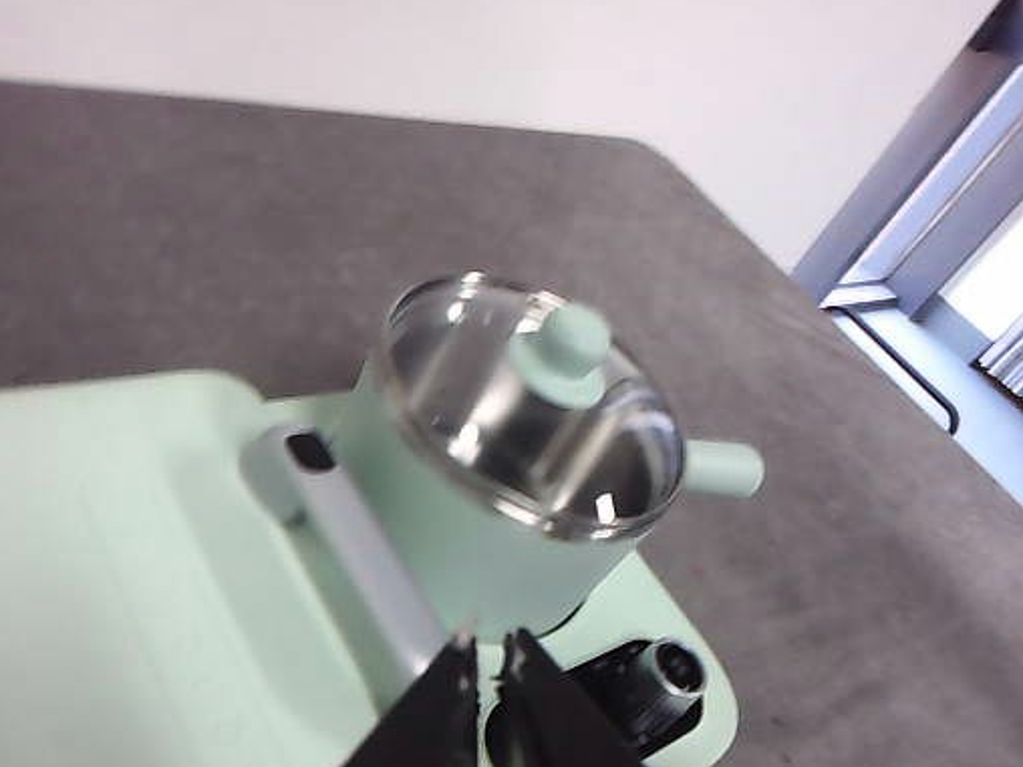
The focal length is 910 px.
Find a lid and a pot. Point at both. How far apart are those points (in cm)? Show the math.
Lid: pixel (532, 407), depth ≈ 40.1 cm
Pot: pixel (478, 532), depth ≈ 37.2 cm
Difference in the image plane ≈ 5.7 cm
Depth difference = 40.1 - 37.2 = 2.9 cm
Total distance = √(difference in the image plane² + depth difference²) = √(5.7² + 2.9²) = 6.4 cm
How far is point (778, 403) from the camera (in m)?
0.826
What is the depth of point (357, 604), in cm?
32.9
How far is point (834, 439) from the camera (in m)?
0.823
